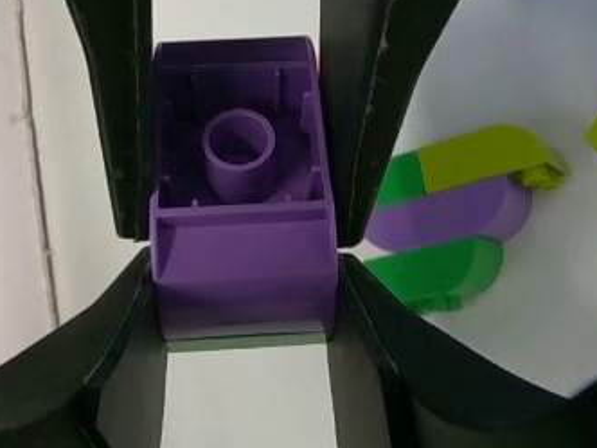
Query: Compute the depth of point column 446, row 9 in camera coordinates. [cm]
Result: About 10.5 centimeters
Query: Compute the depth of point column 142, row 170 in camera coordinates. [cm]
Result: About 12.0 centimeters
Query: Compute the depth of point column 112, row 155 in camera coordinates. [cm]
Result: About 11.6 centimeters
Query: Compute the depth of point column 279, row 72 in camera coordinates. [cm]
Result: About 13.7 centimeters
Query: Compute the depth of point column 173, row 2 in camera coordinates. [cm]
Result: About 41.5 centimeters
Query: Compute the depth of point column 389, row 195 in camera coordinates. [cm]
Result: About 28.6 centimeters
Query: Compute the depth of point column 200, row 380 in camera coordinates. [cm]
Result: About 36.8 centimeters
